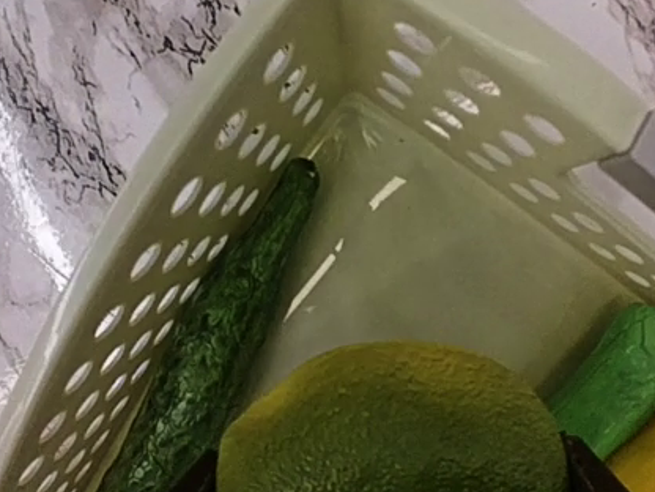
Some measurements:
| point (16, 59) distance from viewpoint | 169 mm |
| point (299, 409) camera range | 80 mm |
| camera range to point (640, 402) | 131 mm |
